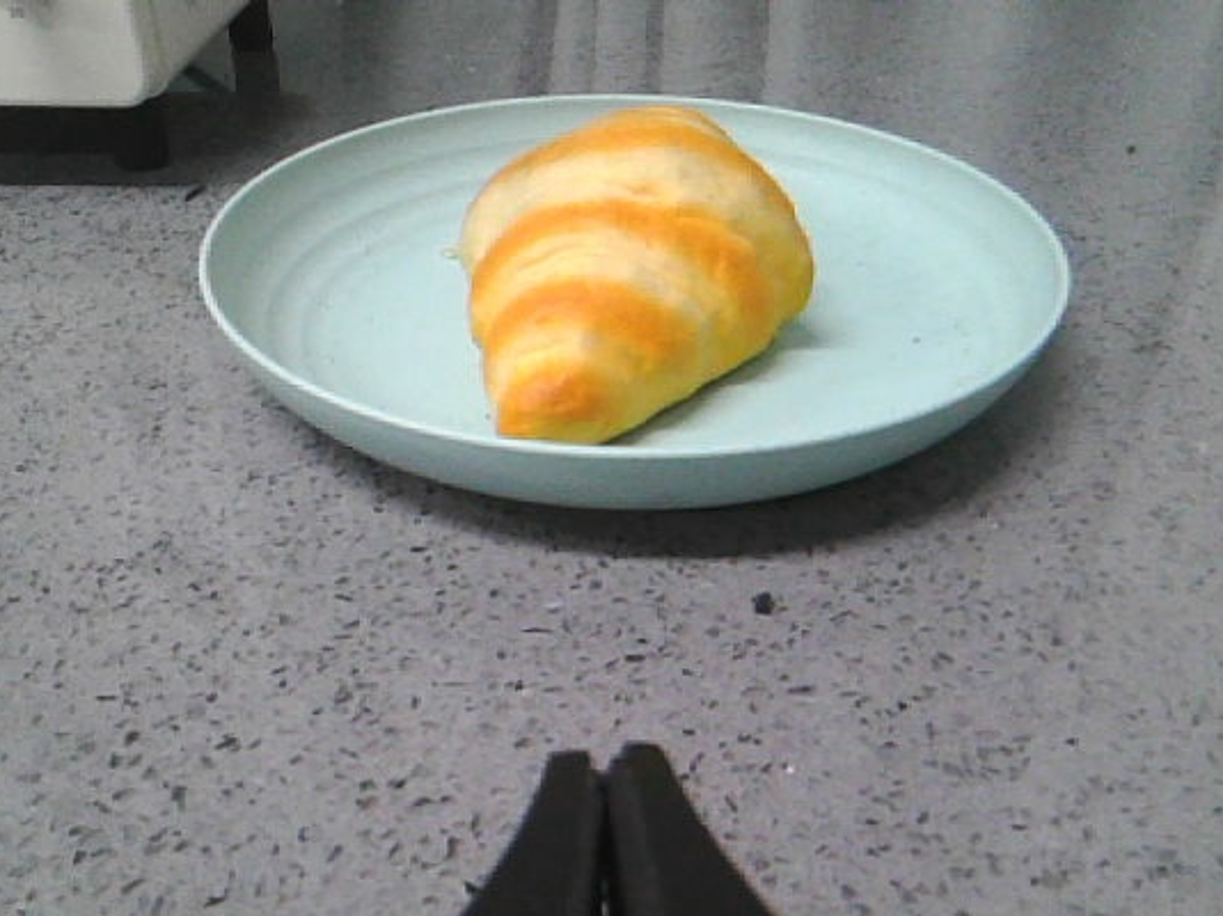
Is the bread's width under 10 centimetres? Reply YES or NO. YES
depth from camera for the bread
Use cm. 23.3
Quick one: depth of the pale green plate in cm? 29.7
